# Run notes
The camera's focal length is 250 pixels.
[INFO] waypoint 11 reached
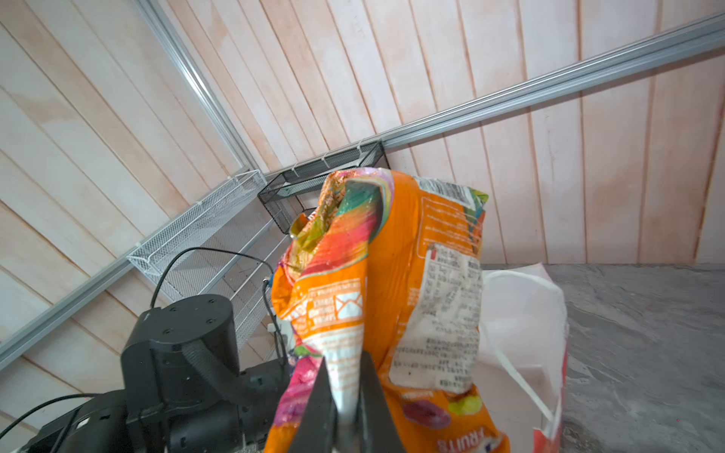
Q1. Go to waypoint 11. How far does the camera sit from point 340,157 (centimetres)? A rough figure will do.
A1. 60 centimeters.

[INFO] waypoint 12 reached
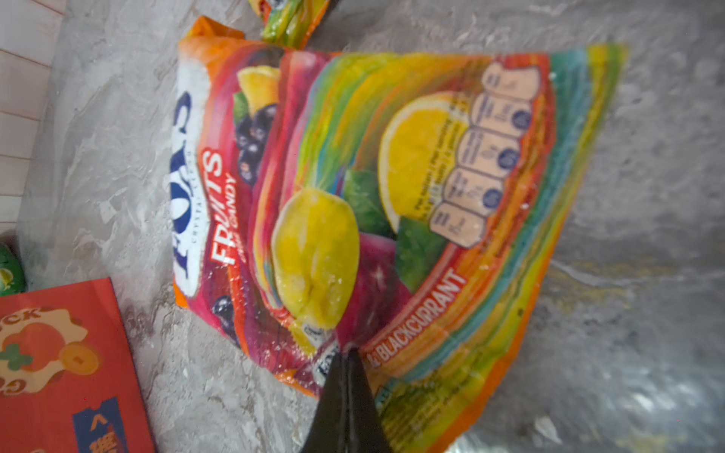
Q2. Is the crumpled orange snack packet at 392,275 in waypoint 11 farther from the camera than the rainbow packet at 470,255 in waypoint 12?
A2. Yes.

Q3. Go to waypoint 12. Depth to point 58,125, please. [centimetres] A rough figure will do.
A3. 30 centimeters.

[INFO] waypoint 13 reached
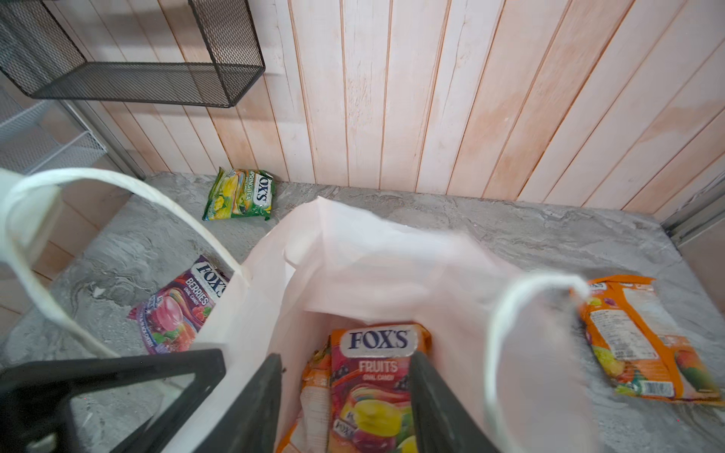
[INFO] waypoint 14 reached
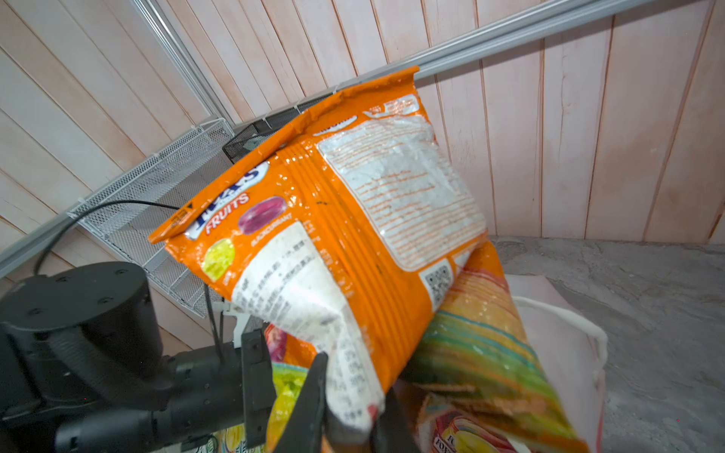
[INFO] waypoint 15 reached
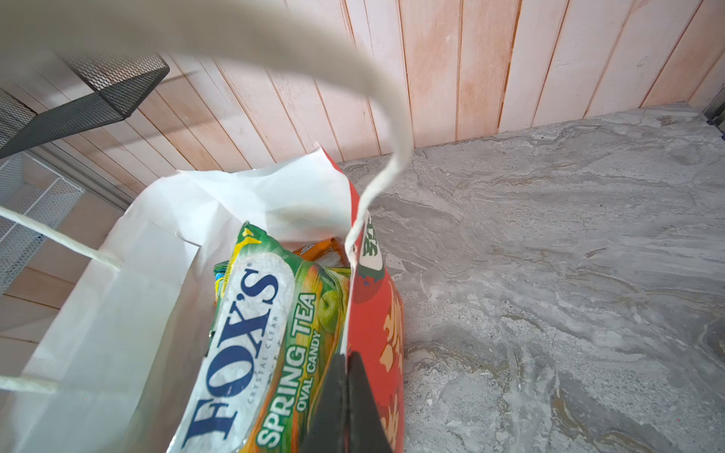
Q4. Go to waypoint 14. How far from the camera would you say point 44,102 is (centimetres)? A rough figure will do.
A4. 48 centimeters.

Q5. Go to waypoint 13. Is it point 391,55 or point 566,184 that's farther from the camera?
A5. Point 566,184.

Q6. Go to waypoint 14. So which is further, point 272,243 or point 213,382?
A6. Point 213,382.

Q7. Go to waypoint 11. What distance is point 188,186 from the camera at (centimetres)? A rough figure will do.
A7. 68 centimeters.

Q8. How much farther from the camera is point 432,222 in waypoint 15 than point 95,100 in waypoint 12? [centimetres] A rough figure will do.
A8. 15 centimeters.

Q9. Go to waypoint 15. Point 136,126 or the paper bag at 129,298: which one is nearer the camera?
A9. The paper bag at 129,298.

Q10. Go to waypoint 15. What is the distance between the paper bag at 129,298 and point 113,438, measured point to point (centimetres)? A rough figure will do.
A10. 7 centimeters.

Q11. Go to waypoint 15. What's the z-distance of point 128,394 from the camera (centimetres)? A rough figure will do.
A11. 15 centimeters.

